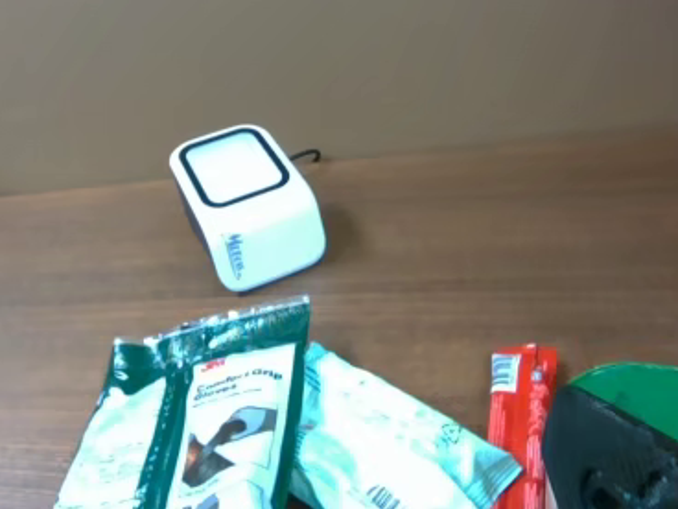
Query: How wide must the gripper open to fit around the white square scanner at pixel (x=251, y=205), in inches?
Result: 3.6
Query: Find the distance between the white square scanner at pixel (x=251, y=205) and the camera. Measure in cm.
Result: 44.3
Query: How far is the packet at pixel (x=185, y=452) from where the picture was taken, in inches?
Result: 11.5
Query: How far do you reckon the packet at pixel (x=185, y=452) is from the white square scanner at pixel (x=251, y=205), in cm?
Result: 19.4
